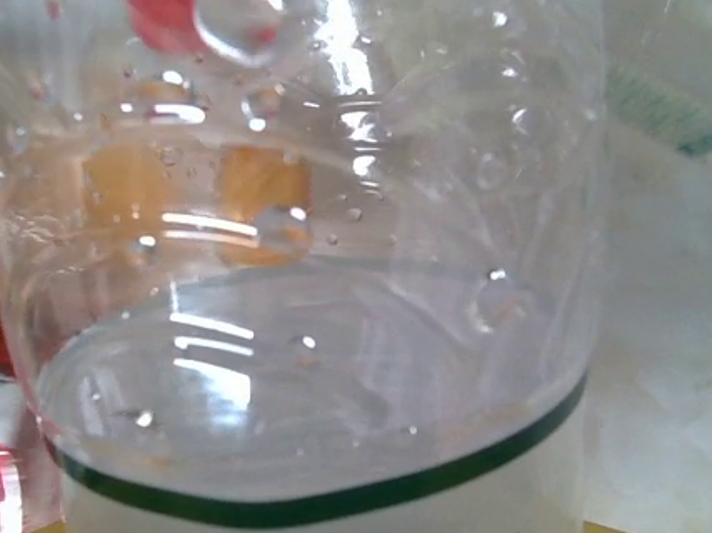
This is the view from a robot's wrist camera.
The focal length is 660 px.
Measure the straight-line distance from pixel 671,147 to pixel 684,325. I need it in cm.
4.9 cm
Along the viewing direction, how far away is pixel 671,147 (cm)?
18.3 cm
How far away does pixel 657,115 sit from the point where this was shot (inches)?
7.2 in
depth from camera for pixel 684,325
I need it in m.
0.183 m
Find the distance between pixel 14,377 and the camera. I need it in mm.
137 mm
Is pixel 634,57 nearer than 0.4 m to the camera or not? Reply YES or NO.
YES
